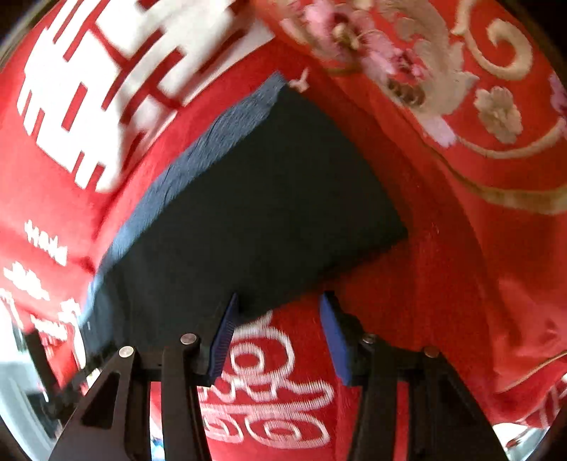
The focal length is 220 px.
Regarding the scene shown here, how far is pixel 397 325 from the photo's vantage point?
106 millimetres

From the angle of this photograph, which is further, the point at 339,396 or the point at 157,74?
the point at 157,74

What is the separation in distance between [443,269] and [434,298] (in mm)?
18

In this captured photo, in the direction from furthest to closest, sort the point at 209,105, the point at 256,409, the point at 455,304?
the point at 209,105, the point at 256,409, the point at 455,304

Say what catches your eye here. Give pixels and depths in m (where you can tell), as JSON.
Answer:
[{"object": "red blanket", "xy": [71, 177]}, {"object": "pants", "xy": [248, 220], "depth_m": 0.136}]

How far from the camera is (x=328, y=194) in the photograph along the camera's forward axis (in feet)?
0.388

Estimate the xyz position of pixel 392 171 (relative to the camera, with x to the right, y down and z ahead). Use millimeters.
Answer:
(73, -44, 121)

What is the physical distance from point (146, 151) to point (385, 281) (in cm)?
31.8

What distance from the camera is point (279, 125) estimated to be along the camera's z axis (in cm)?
13.5

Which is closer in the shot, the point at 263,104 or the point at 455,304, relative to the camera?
the point at 455,304

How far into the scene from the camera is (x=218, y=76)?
0.190 meters

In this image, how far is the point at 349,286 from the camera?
0.118 m

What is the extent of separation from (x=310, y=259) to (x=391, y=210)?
5.3cm

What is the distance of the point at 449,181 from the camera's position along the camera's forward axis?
0.337 ft

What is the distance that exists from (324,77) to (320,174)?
10.4 cm

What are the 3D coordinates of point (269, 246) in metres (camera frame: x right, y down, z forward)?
(-0.005, 0.004, 0.129)

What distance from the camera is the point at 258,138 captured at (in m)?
0.140

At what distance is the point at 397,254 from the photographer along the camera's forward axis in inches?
4.44
